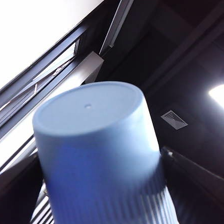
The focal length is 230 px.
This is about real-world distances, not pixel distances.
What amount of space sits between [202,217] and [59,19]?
1.632 meters

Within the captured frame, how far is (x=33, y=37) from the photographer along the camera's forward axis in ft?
4.624

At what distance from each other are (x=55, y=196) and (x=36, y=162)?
0.019m

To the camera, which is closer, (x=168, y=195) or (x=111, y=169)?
(x=111, y=169)

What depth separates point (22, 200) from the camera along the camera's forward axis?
0.100 metres

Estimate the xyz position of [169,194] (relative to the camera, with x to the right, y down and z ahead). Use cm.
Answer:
(3.0, 4.3, 12.0)

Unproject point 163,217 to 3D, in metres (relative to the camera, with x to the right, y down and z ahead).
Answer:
(0.024, 0.049, 0.108)

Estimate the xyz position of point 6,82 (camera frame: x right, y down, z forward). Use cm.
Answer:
(-69.5, -19.2, 148.1)

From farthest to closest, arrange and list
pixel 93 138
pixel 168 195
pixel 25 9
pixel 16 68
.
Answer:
pixel 16 68
pixel 25 9
pixel 168 195
pixel 93 138

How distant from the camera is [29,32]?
1.332 meters

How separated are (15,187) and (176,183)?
7.3 cm

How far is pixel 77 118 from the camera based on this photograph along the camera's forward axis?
10.0cm

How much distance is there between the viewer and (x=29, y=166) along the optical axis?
0.348 feet

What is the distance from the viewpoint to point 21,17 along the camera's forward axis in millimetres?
1172

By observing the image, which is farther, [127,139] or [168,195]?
[168,195]

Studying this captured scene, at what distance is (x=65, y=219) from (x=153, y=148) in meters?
0.052

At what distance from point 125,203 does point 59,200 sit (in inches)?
1.19

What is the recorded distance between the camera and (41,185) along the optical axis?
0.120 meters

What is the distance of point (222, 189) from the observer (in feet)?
0.285

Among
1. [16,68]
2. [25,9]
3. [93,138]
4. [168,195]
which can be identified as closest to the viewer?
[93,138]

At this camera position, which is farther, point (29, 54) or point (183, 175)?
point (29, 54)

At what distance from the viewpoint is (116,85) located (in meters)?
0.121
